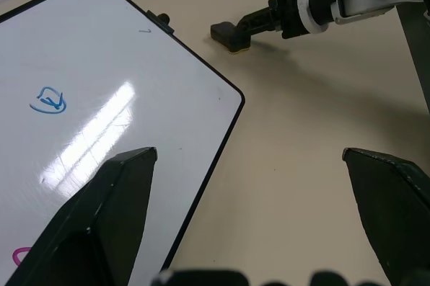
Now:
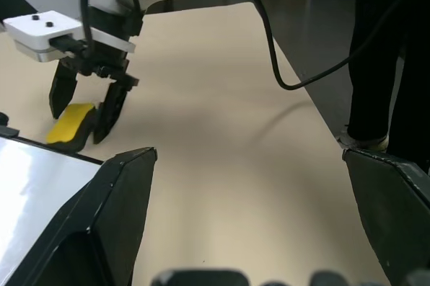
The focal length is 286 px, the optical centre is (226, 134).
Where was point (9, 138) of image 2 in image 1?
[166, 33]
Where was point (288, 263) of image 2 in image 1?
[347, 196]
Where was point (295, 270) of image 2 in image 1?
[351, 203]
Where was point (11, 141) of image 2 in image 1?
[167, 35]
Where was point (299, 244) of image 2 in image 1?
hidden
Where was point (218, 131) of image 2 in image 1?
[318, 86]
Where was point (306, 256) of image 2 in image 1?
hidden
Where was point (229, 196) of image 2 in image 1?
[312, 134]
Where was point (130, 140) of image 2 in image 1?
[242, 71]
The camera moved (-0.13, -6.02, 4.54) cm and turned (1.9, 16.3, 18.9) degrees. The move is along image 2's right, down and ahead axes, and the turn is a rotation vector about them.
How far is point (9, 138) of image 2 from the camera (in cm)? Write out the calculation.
Same point in image 1: (166, 33)
Lens distortion: small
With the camera's turn undone = (166, 33) rotated by (-1.9, -16.3, -18.9) degrees = (42, 73)
Disparity in y = 73 - 138 = -65 px
Pixels from centre = 73 - 134 = -61 px
Depth = (focal length * move down - pixels from centre * move ahead) / disparity = (286 * (-6.02) - (-61) * 4.54) / (-65) = (-1721.72 - (-276.94)) / (-65) = -1444.78 / (-65) = 22.2 cm
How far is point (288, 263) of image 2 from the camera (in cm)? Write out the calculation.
Same point in image 1: (347, 196)
Lens distortion: small
With the camera's turn undone = (347, 196) rotated by (-1.9, -16.3, -18.9) degrees = (275, 174)
Disparity in y = 174 - 263 = -89 px
Pixels from centre = 174 - 134 = 40 px
Depth = (focal length * move down - pixels from centre * move ahead) / disparity = (286 * (-6.02) - 40 * 4.54) / (-89) = (-1721.72 - 181.6) / (-89) = -1903.32 / (-89) = 21.4 cm
